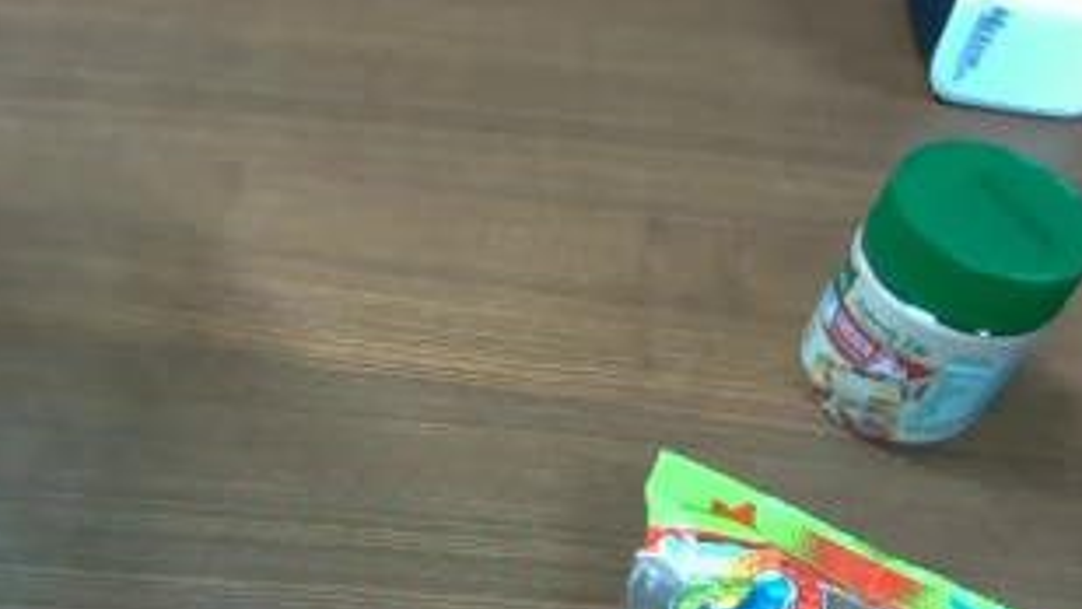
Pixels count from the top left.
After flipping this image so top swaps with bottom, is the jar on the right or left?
Right
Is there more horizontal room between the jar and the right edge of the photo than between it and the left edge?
No
